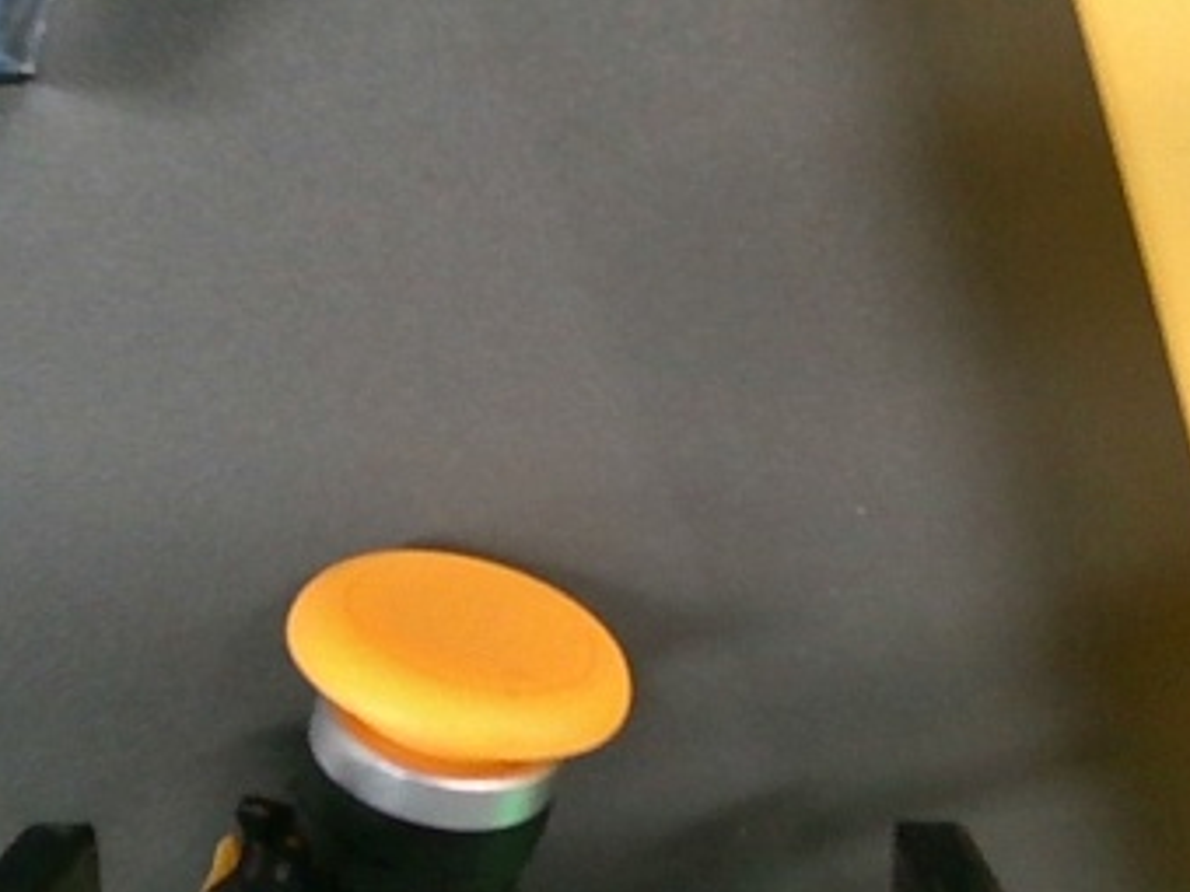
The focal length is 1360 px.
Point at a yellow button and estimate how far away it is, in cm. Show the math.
Position in the image: (460, 659)
Opposite edges: (295, 657), (621, 657)
Apparent size = 621 − 295 = 326 px
Actual size ≈ 3.8 cm
Distance = focal length × actual size ÷ apparent size = 1360 × 3.8 ÷ 326 = 15.9 cm
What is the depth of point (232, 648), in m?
0.174
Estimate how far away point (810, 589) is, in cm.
17.5
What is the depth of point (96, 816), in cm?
17.8
